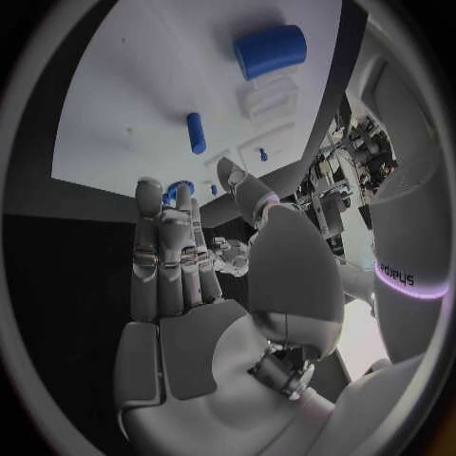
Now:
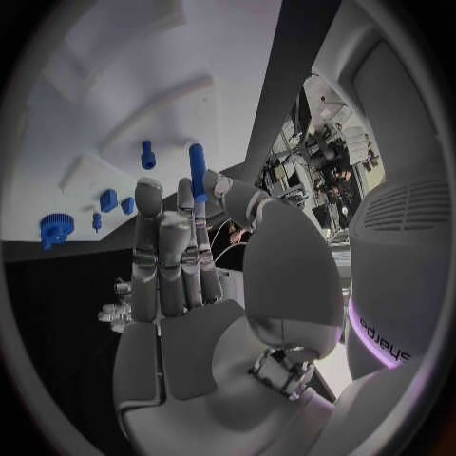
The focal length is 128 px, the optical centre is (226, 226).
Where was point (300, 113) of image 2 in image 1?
[341, 110]
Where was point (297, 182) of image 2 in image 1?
[342, 178]
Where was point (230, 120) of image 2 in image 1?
[297, 138]
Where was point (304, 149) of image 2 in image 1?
[348, 143]
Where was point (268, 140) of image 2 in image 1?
[315, 145]
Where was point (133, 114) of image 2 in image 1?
[260, 135]
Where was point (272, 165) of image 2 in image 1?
[317, 161]
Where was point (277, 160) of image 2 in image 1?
[322, 155]
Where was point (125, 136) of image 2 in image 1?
[253, 143]
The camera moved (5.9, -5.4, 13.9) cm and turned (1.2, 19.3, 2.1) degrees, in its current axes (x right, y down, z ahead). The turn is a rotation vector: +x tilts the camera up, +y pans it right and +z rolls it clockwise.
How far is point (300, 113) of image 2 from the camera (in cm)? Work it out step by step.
Same point in image 1: (341, 110)
Lens distortion: too large to triangulate
Depth by eye ~ 88.8 cm
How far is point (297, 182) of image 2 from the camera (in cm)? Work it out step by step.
Same point in image 1: (342, 178)
Lens distortion: too large to triangulate
Depth by eye ~ 129.8 cm
